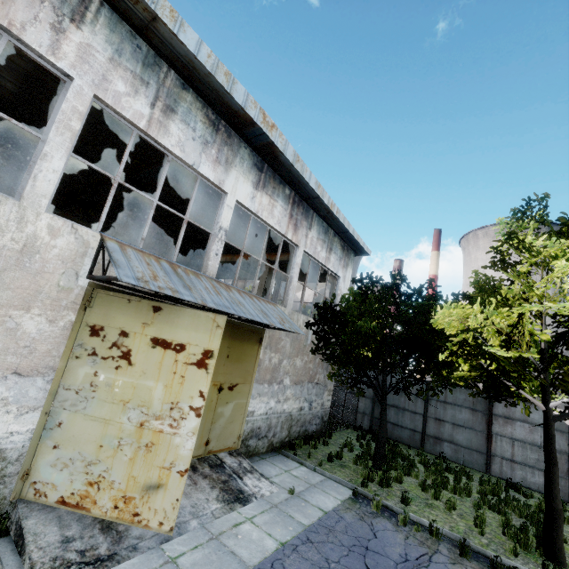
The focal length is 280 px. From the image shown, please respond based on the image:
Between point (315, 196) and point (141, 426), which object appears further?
point (315, 196)

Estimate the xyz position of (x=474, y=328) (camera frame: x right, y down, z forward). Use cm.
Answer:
(563, 131, 845)

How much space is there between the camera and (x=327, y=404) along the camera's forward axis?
564 inches

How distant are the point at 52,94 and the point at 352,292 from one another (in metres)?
12.4

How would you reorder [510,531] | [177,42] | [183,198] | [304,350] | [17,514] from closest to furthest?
[17,514] < [177,42] < [510,531] < [304,350] < [183,198]

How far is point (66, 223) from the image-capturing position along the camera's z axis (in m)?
5.43

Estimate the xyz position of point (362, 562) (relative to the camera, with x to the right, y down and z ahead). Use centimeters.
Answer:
(160, 572, 586)

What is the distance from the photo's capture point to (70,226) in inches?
216

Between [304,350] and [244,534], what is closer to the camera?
[244,534]

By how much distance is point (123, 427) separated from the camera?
5.25 metres

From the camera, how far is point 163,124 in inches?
271

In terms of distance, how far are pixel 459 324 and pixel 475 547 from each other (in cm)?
564

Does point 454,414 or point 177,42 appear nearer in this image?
point 177,42

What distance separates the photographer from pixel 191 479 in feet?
23.4

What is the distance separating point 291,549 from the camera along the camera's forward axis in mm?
5785

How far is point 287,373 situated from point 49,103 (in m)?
12.6

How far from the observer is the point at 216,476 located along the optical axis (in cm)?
759

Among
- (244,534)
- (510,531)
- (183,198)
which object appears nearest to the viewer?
(244,534)

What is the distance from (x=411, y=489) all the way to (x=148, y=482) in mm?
9319

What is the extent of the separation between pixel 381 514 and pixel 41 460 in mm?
8296

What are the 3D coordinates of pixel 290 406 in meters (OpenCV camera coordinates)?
(0.24, 5.02, 11.69)

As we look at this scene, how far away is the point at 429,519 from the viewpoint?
8211 millimetres

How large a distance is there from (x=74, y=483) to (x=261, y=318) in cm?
491
